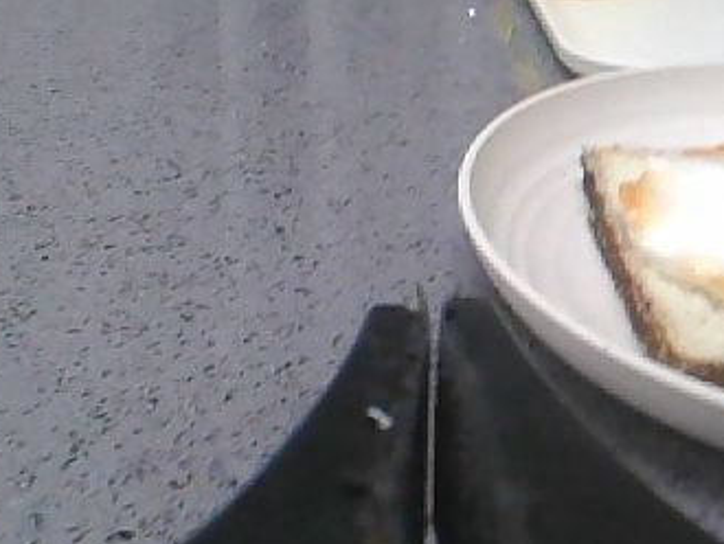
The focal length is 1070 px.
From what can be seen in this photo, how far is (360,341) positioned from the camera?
4.50 inches

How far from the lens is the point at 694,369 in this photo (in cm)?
23.4

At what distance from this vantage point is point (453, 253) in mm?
312

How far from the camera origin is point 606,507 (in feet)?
0.255

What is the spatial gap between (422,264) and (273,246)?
0.045m

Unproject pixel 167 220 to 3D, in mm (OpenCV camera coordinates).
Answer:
(-59, -16, 331)

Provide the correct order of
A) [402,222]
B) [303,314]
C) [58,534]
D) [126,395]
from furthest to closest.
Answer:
[402,222] > [303,314] > [126,395] > [58,534]

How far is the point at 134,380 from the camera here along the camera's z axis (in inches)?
10.39

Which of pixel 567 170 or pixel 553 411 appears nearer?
pixel 553 411

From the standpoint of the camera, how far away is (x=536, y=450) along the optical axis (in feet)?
0.285

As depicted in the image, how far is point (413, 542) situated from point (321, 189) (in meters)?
0.263

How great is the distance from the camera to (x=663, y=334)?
24.4 centimetres

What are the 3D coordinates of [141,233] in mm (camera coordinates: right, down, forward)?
(-65, -12, 325)

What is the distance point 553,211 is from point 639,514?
0.810 ft

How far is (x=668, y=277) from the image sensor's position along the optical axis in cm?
26.2

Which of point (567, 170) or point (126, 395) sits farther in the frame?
point (567, 170)

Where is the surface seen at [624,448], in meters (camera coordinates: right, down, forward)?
(0.057, 0.038, 0.241)

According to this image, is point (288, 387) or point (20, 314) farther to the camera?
point (20, 314)

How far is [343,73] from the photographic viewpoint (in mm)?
436

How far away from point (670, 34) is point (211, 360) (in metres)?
0.291

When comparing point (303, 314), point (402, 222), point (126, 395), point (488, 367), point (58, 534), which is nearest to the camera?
point (488, 367)

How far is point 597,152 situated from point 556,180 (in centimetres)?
1.7

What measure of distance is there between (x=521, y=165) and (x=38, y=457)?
0.159 meters
